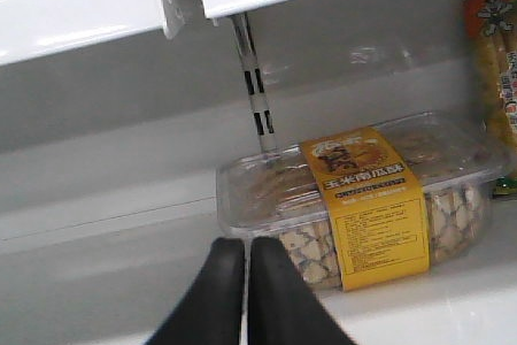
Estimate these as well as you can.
(1) Not the length, the width: how wide is the yellow label?
Solution: 7.6 centimetres.
